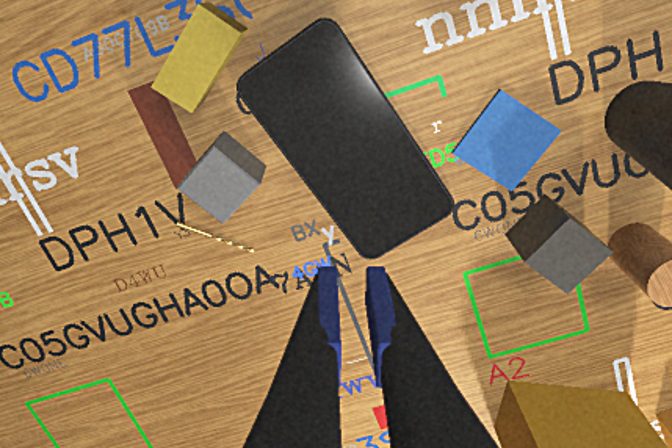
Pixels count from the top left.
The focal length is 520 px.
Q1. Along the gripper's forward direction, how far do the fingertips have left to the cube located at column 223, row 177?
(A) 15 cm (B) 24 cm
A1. (A)

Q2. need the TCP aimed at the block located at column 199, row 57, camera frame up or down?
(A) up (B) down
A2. (A)

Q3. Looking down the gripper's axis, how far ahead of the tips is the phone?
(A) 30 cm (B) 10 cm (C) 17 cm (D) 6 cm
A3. (C)

